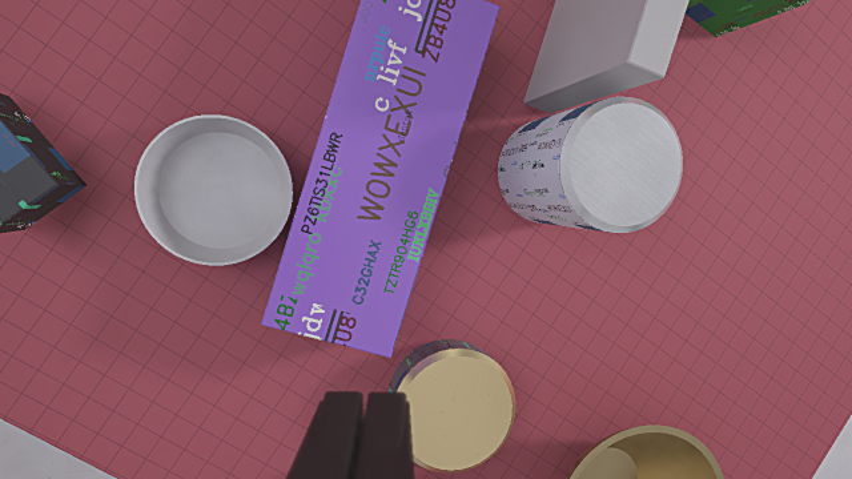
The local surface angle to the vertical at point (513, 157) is 0 degrees.
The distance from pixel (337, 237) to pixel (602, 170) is 151 mm.
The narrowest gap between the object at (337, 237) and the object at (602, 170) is 44 mm.
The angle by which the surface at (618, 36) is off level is 90 degrees.
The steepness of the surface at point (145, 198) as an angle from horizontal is 75 degrees.
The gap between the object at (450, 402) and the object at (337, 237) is 24 mm.
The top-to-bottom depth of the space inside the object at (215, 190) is 23 mm.
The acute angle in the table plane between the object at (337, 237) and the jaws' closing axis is 73 degrees.
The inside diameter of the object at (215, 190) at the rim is 87 mm.
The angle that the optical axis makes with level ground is 77 degrees.
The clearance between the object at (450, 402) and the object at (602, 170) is 96 mm.
